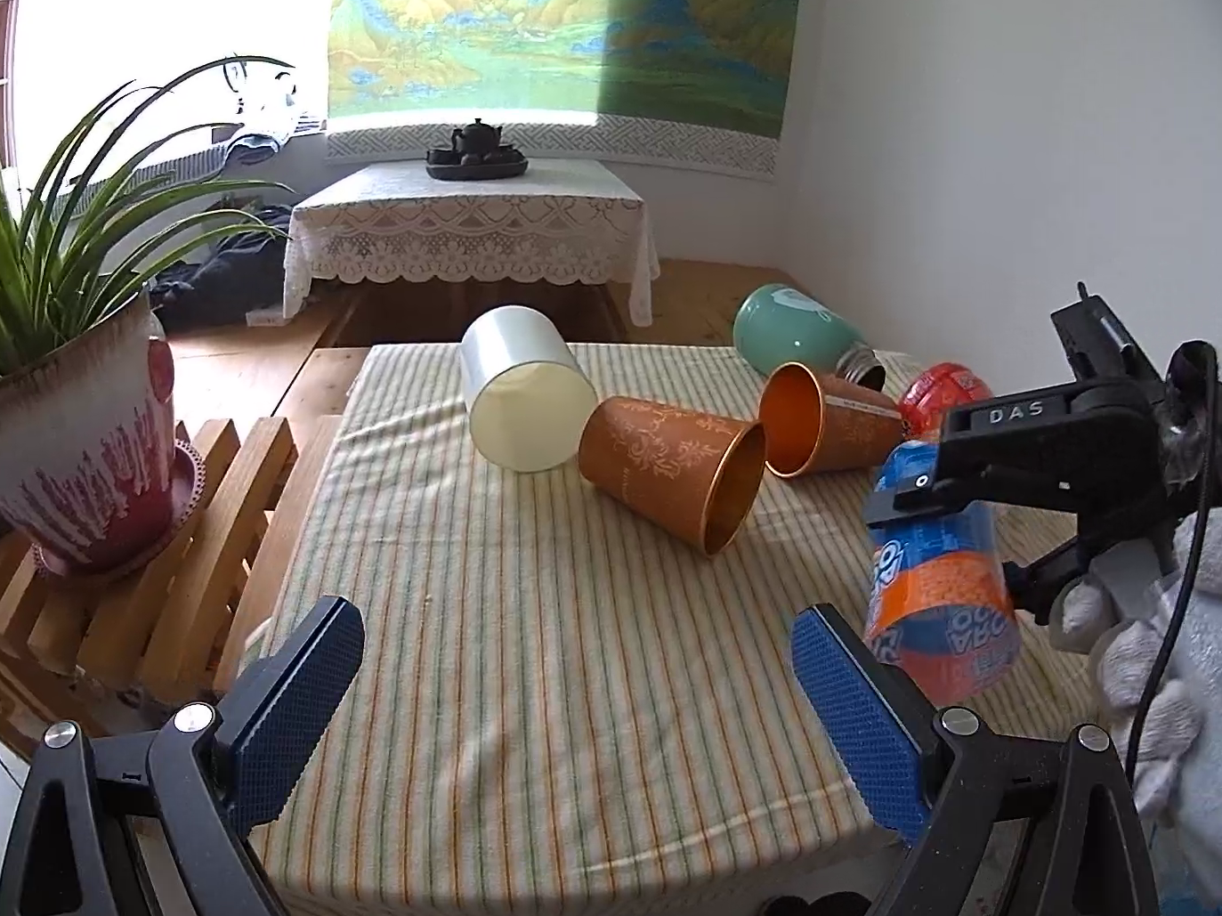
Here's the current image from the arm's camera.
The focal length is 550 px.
Starting your eye at the white cup at column 528, row 388 in the image and moving it to the red plastic cup at column 946, row 388, does your gaze move left or right? Right
If the image were rotated 180 degrees, which side of the green flask at column 795, row 330 would the white cup at column 528, row 388 be on, right or left? Right
Which direction of camera yaw, left or right, would bring the green flask at column 795, row 330 closer to the middle of the image? Right
When adding a border on one side to centre the red plastic cup at column 946, row 388, which side is left without a border, left or right? Left
